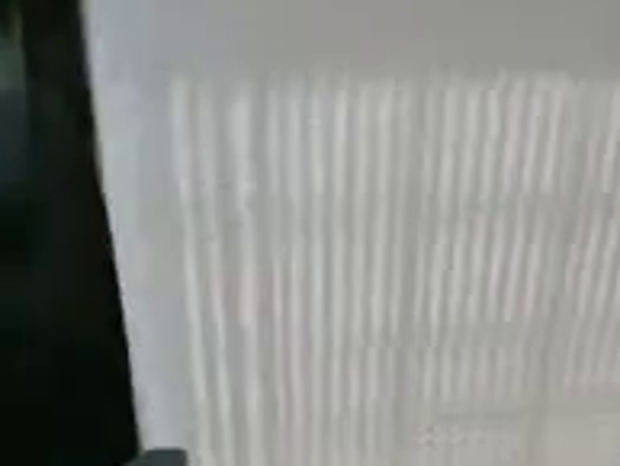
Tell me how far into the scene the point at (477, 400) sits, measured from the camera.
about 8.3 inches
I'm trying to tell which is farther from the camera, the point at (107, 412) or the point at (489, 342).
the point at (107, 412)
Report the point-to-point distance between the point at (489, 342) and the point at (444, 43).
about 2.5 inches
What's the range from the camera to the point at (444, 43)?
about 6.7 inches
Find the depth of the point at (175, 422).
about 8.1 inches
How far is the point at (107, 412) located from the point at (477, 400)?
about 3.6 inches
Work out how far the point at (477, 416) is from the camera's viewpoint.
about 8.3 inches
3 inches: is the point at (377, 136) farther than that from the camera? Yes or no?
yes
